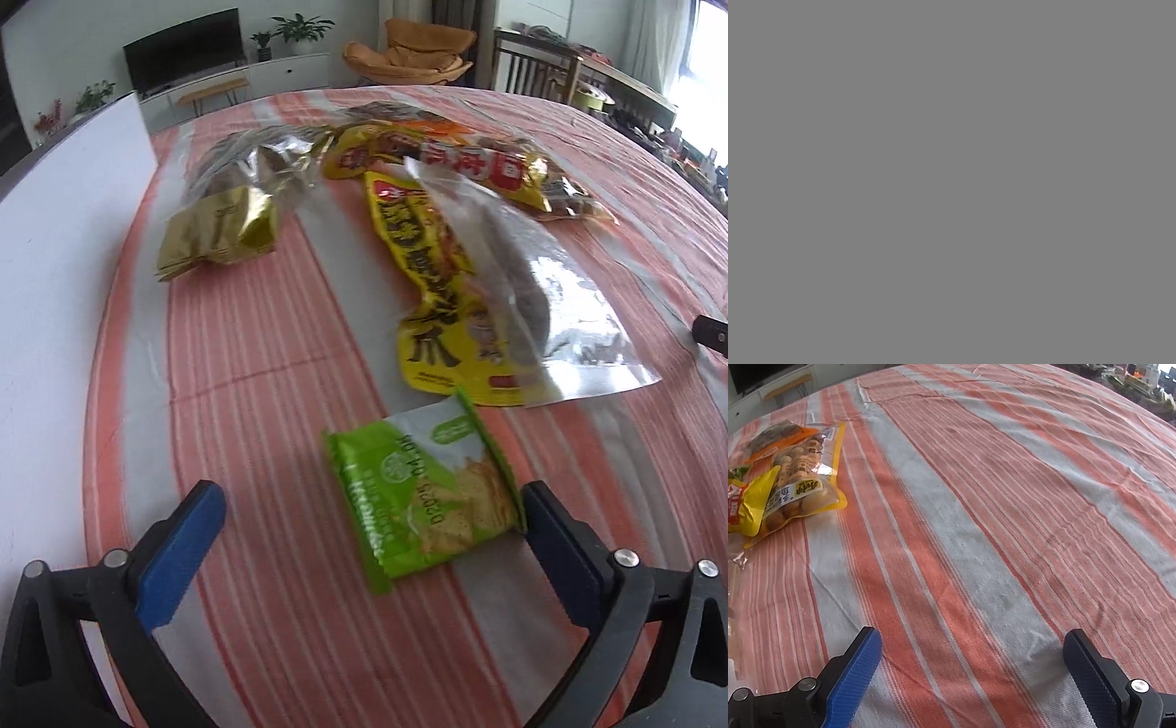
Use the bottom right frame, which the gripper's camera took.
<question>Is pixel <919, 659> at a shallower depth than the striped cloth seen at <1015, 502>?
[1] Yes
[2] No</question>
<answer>1</answer>
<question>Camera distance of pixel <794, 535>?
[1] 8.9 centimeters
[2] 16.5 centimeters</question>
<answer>2</answer>
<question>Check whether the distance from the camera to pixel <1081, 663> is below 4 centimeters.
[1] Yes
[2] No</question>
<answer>2</answer>
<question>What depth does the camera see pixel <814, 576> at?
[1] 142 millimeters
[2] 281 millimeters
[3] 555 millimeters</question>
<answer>1</answer>
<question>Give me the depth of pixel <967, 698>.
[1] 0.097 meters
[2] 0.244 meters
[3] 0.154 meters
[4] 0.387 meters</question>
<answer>1</answer>
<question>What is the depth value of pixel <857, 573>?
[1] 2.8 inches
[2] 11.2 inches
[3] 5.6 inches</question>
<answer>3</answer>
